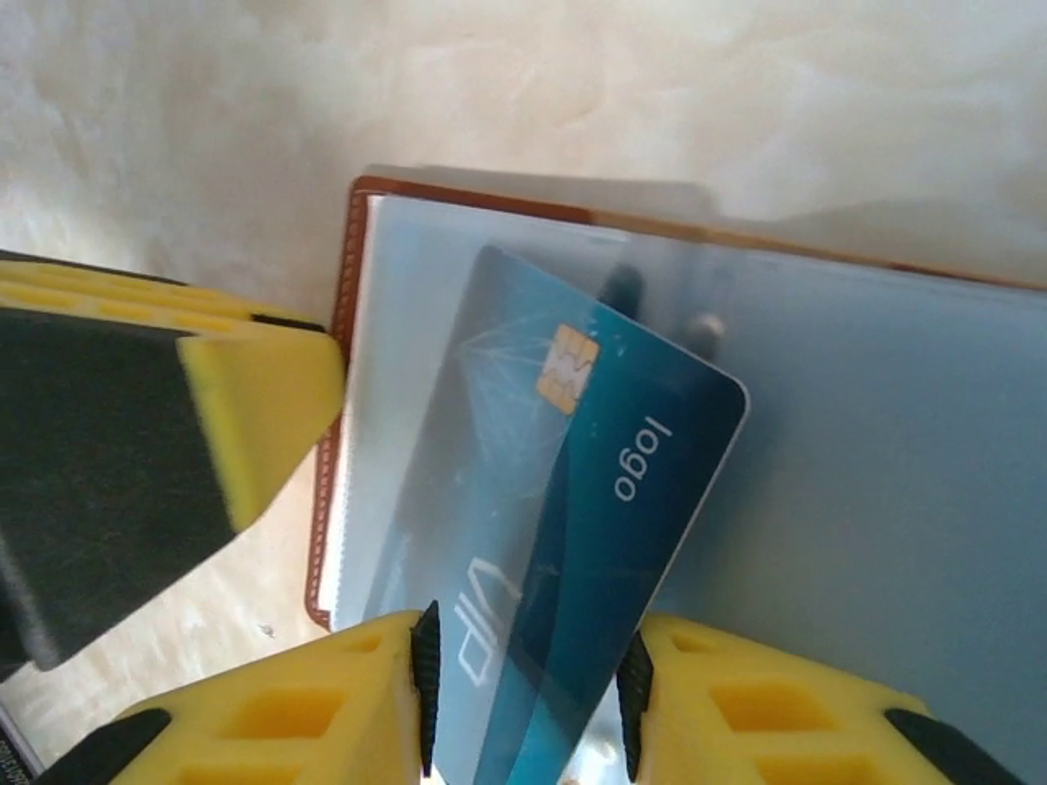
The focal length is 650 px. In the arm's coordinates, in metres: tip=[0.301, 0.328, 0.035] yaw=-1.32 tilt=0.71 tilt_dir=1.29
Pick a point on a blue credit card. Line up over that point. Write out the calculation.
Blue credit card: pixel (576, 437)
Spot straight below the gripper: (536, 636)
Offset right in the image ≈ 0.006 m
Offset up in the image ≈ 0.030 m
Image right, in the arm's axes = (cos(yaw), sin(yaw)) = (cos(-1.32), sin(-1.32)) = (0.248, -0.969)
Image up, in the arm's axes = (-sin(yaw), cos(yaw)) = (0.969, 0.248)
Move = offset right × image right + offset up × image up = 0.006 × (0.248, -0.969) + 0.030 × (0.969, 0.248) = (0.031, 0.002) m
New position = tip + move = (0.301, 0.328) + (0.031, 0.002) = (0.332, 0.330) m
Length of the move = √(0.031² + 0.002²) = 0.031 m
Lined up to begin with (within 0.02 m)? 0.031 ≥ 0.02, so no
